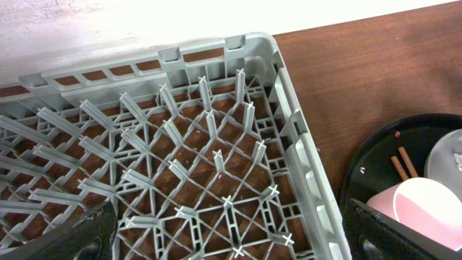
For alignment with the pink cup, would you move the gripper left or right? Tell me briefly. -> Right, as far as I can tell.
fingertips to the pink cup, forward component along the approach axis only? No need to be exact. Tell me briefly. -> Approximately 132 millimeters.
